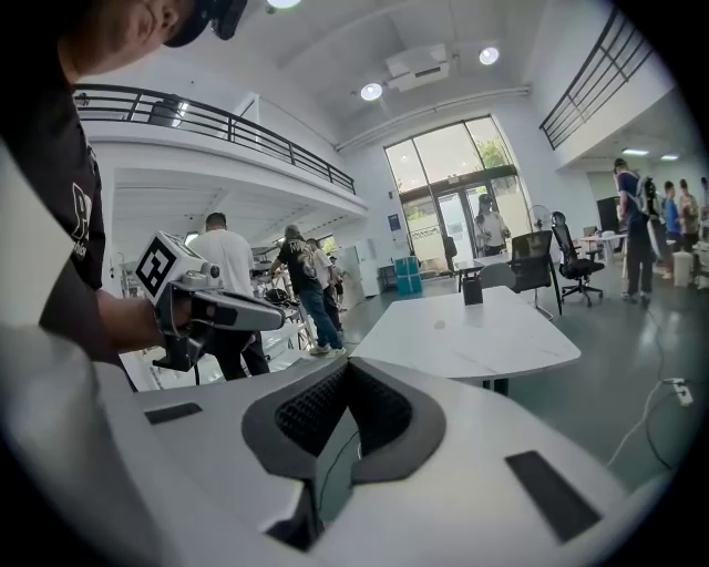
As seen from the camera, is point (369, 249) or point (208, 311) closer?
point (208, 311)

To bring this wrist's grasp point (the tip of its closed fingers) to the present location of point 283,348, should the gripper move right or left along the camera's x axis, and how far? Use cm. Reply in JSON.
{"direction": "left", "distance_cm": 127.4}

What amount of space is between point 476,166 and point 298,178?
4789mm

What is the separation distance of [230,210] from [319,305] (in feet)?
8.34

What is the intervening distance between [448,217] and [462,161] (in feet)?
5.78

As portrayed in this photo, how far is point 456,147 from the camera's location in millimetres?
3680

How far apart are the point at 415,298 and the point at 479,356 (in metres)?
3.32

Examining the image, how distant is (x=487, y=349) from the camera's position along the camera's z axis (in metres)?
0.39

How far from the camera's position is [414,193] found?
14.726 feet

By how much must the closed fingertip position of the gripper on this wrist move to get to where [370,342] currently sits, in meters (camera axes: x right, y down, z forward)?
(0.079, 0.212, 0.557)

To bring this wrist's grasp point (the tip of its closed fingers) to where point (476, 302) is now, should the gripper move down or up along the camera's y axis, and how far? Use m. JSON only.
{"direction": "down", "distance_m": 0.063}

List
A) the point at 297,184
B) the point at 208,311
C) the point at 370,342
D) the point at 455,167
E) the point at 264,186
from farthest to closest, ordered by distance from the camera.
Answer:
the point at 455,167, the point at 297,184, the point at 264,186, the point at 370,342, the point at 208,311

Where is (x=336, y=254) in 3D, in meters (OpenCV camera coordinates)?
(-0.523, -0.768, 5.154)

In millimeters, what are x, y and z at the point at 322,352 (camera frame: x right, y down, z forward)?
(-397, 977, 2084)

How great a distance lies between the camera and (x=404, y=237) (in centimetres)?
467.3

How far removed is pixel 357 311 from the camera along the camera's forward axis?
12.833ft

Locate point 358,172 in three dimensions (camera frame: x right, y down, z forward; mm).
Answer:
(175, -3486, 4934)

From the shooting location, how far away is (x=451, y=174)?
12.957 feet

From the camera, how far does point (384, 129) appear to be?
3.95 m

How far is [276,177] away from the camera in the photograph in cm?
215.3

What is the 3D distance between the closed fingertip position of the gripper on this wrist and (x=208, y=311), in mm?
154

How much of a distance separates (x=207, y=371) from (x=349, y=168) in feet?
20.24

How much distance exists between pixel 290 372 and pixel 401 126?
6.26m

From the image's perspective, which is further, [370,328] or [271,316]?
[370,328]

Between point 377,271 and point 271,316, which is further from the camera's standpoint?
point 377,271

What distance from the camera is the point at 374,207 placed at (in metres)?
4.91

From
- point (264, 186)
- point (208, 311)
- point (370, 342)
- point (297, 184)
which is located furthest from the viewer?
point (297, 184)
